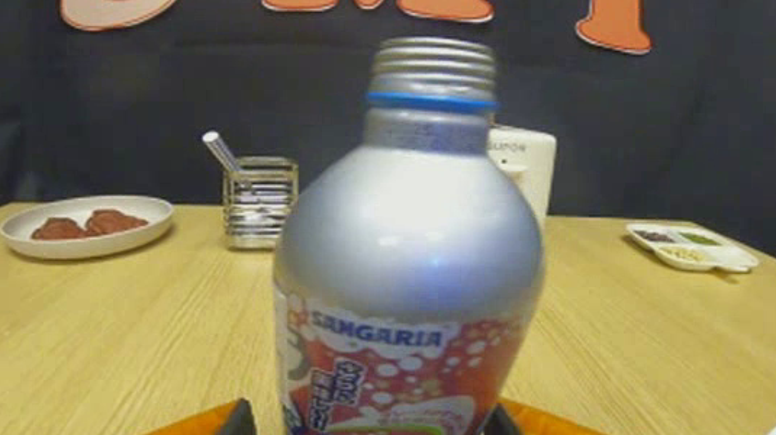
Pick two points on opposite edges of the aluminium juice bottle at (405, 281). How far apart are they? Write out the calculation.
Real size ≈ 6.5 cm
Edge pixels: (274, 281), (541, 281)
Apparent size = 541 − 274 = 267 px
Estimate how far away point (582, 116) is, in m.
0.704
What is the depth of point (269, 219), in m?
0.462
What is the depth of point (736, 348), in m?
0.275
